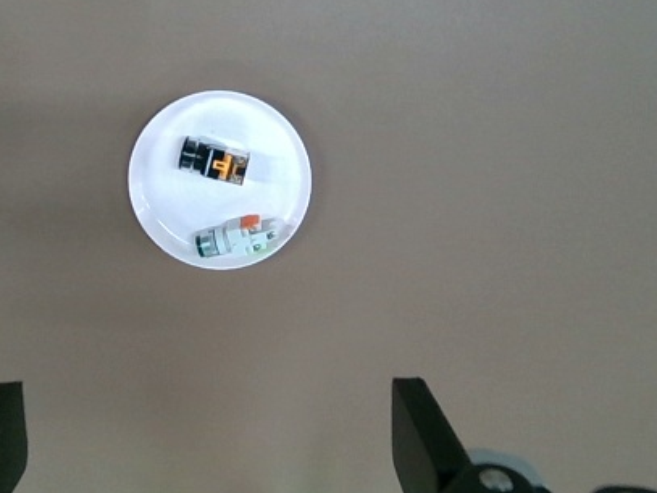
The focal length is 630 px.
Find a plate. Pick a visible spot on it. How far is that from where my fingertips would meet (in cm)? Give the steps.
Where the fingertips would meet: at (208, 392), depth ~ 16.4 cm
Plate: at (178, 202), depth ~ 65.1 cm
Ahead = object depth - fingertip depth = 65.1 - 16.4 = 48.7 cm
Right of the fingertips ~ -6.3 cm
Down from the fingertips ~ -2.0 cm
Total distance = sqrt(ahead**2 + right**2 + down**2) = sqrt(48.7**2 + (-6.3)**2 + (-2.0)**2) = 49.1 cm
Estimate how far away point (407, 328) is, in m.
0.68
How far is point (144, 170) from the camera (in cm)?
64.0
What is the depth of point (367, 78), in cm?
62.5
